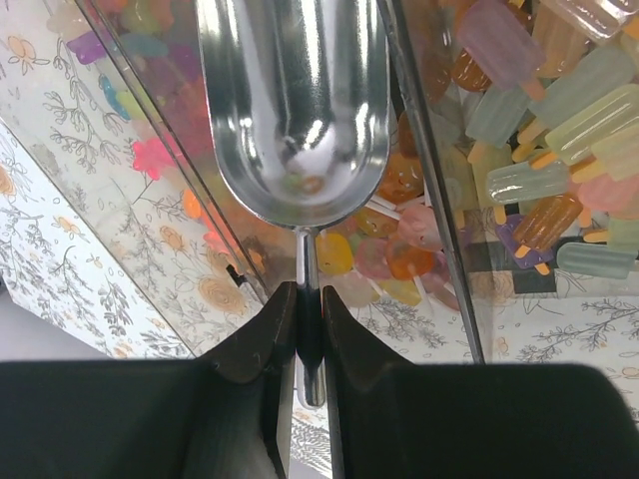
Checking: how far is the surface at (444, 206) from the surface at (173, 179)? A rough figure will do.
around 17 centimetres
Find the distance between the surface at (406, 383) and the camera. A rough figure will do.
around 3 centimetres
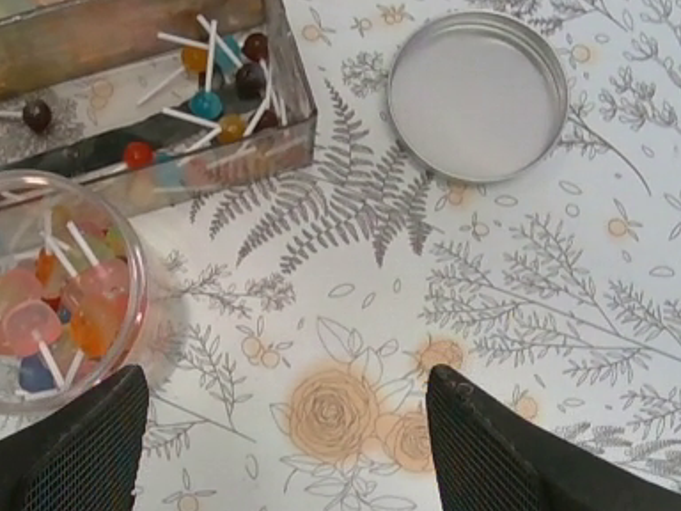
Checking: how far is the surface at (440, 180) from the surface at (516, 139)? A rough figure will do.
around 4 centimetres
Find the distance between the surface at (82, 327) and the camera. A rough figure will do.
around 26 centimetres
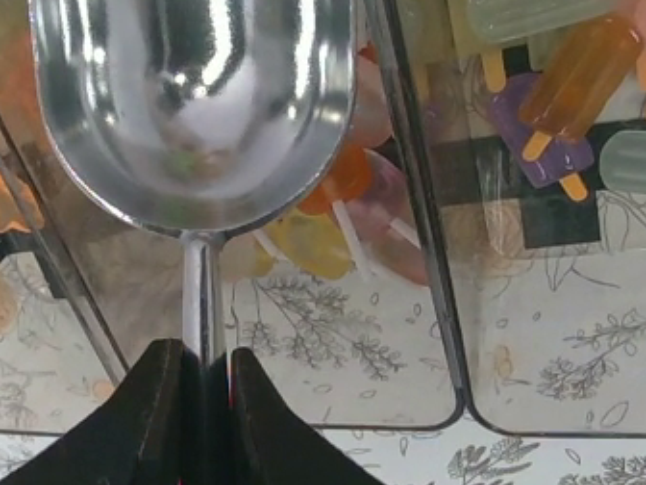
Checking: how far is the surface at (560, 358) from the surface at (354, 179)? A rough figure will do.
around 8 centimetres
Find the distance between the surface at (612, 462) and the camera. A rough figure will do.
around 25 centimetres
